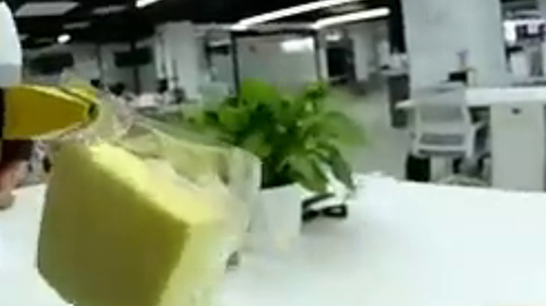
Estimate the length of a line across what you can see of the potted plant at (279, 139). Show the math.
Real span ≈ 23.1 cm
Opposite edges: (242, 83), (316, 194)
Span in the image = √((316 − 242)² + (194 − 83)²) = 133 px
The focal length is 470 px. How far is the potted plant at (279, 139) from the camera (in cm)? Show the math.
Depth = focal length × real span ÷ span in the image = 470 × 23.1 ÷ 133 = 81.6 cm
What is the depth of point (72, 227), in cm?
18.8
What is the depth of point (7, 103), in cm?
21.9
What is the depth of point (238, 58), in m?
5.555
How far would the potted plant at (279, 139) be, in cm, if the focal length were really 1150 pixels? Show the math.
Depth = focal length × real span ÷ span in the image = 1150 × 23.1 ÷ 133 = 199.7 cm
